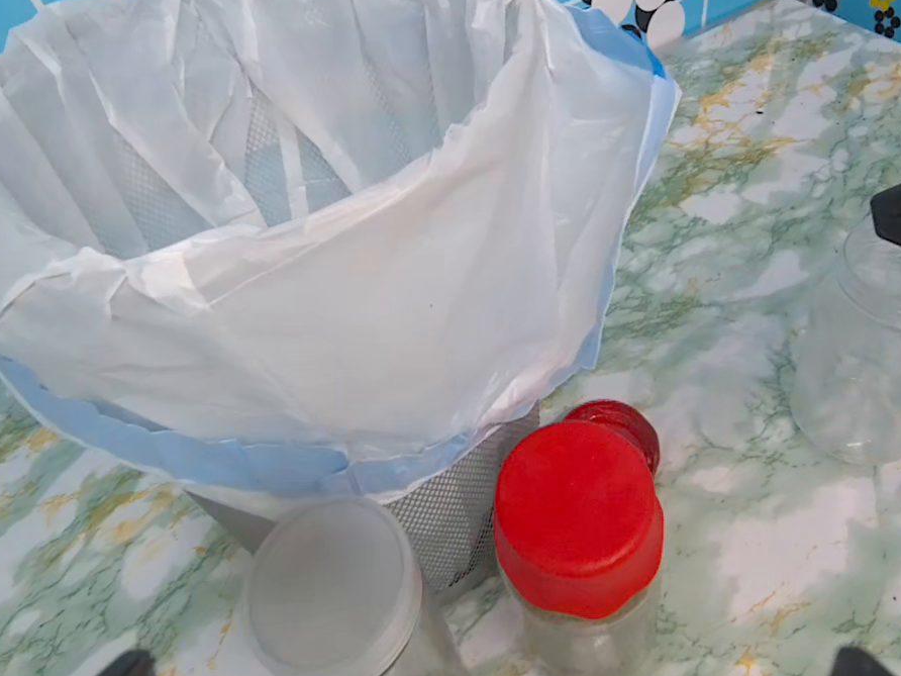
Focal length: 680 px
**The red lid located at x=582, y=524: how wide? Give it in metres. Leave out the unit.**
0.067

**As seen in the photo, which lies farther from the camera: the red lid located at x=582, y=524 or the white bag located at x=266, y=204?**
white bag

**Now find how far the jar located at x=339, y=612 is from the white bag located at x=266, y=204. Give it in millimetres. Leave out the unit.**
256

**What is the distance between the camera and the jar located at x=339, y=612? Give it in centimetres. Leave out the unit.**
21.2

